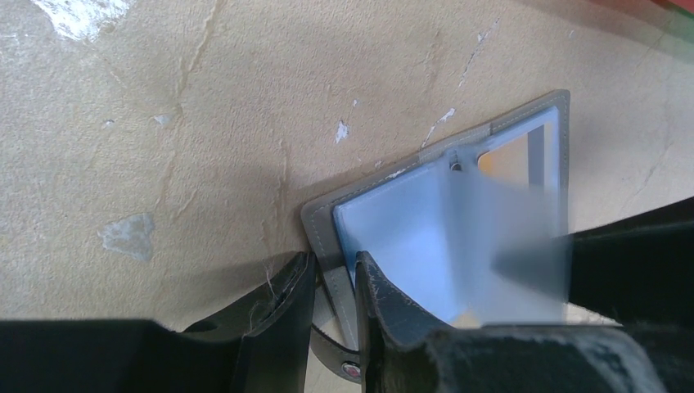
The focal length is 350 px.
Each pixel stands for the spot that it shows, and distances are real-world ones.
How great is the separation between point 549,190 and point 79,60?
0.227 meters

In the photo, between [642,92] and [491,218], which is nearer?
[491,218]

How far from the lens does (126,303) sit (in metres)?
0.125

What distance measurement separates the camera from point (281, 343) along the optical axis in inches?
3.10

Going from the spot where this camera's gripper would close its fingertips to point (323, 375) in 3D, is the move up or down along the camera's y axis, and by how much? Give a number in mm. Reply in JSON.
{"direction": "down", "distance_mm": 64}

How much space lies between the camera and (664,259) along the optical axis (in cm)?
11.7

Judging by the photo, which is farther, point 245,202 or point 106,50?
point 245,202

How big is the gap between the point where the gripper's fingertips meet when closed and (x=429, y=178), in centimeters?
5.8

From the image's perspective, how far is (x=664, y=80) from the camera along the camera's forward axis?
233 millimetres

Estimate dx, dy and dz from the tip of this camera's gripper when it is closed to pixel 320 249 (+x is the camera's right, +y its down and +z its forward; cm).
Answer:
(-0.6, -0.4, 0.2)

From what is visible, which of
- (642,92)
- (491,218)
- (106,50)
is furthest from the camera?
(642,92)

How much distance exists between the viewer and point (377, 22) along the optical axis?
13.5cm

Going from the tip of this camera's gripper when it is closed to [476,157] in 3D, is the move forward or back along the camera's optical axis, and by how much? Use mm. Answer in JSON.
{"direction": "forward", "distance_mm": 24}

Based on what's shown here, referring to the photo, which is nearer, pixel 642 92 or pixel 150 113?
pixel 150 113

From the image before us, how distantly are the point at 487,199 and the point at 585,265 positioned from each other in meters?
0.060

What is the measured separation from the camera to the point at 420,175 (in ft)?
0.530

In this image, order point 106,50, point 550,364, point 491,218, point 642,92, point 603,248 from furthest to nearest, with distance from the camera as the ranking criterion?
point 642,92 → point 491,218 → point 603,248 → point 106,50 → point 550,364

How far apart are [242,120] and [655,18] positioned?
25.0 centimetres

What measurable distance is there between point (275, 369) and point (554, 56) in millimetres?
196

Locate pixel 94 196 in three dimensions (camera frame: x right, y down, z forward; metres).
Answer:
(-0.082, -0.001, 0.111)

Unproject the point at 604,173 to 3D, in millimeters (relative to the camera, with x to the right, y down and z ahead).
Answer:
(169, -18, 234)

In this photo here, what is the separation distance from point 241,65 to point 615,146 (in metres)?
0.240

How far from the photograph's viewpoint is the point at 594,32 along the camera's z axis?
19.0 centimetres

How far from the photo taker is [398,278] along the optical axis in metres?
0.173

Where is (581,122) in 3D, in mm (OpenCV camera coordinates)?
(136, -46, 207)

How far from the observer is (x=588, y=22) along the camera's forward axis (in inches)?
7.30

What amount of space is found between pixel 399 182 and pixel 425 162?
0.054 ft
